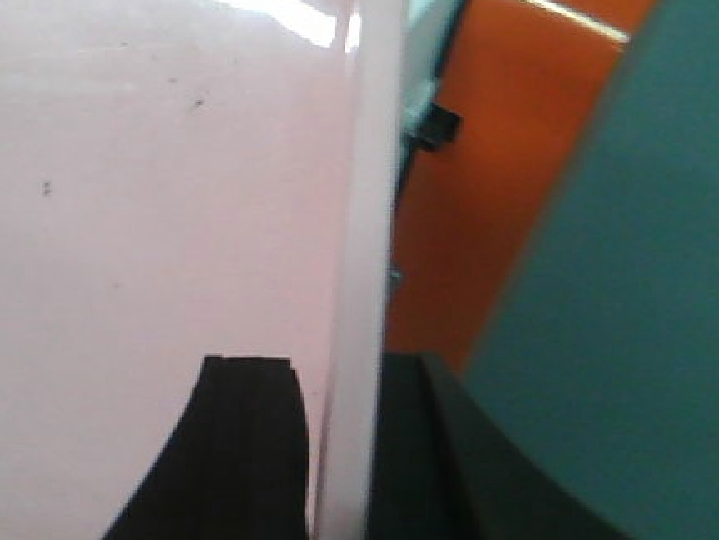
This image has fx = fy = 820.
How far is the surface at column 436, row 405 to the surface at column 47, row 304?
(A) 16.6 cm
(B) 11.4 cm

B

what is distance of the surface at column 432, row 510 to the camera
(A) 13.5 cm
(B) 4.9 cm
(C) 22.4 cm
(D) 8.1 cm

D

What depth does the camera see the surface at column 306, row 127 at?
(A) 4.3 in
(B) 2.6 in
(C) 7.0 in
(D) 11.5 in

C

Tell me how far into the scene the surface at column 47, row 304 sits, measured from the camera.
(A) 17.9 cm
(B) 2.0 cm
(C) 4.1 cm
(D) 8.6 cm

A

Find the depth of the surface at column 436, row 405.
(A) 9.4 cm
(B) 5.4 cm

A

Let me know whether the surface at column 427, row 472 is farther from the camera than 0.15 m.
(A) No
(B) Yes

A

